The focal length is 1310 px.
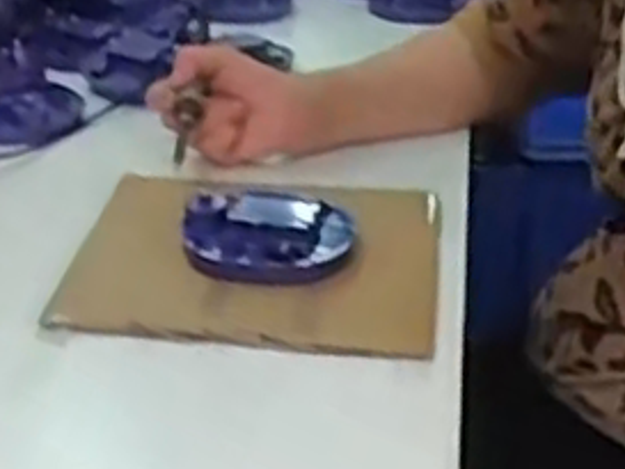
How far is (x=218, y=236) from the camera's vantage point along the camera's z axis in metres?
0.804

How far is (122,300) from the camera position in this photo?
76.1 centimetres

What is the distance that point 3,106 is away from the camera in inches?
39.94

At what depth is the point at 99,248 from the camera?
0.798 meters

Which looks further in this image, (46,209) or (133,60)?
(133,60)

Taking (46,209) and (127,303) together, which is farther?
(46,209)

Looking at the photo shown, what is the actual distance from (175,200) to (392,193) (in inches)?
5.94

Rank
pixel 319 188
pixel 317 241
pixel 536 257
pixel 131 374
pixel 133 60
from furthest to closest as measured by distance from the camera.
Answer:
pixel 536 257 > pixel 133 60 > pixel 319 188 > pixel 317 241 > pixel 131 374

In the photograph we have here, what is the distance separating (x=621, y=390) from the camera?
0.832 metres

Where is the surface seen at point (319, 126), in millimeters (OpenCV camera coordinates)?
(5, -80, 977)

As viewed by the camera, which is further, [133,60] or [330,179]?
[133,60]

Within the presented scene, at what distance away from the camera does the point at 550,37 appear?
991 millimetres

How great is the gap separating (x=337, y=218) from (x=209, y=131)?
0.526 ft

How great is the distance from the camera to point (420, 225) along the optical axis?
0.878 meters

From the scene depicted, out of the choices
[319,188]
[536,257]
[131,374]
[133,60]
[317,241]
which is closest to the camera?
[131,374]

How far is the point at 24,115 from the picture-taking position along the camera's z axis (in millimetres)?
1010

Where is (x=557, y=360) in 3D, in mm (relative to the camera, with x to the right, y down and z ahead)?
(165, 85, 890)

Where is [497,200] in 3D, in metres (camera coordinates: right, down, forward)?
(0.193, -0.036, 1.377)

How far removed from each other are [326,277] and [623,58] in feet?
0.775

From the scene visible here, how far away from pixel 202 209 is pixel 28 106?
0.267 meters

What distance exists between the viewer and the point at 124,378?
2.399 ft

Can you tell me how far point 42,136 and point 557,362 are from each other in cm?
42.1

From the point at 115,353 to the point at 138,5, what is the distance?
608mm
